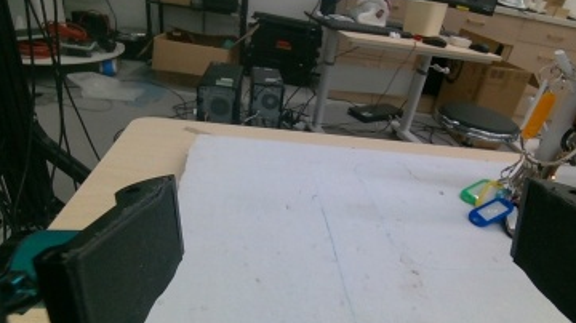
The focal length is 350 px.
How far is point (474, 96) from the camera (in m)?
2.243
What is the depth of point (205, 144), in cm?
39.9
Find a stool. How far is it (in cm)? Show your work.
Location: (468, 119)
Opposite edges: (435, 111), (512, 140)
Span in the image = √((512 - 435)² + (140 - 111)²) = 82 px
Physical span ≈ 29.3 cm
Distance from the camera = focal length × physical span / span in the image = 350 × 29.3 / 82 = 125.1 cm
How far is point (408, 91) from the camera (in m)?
2.115
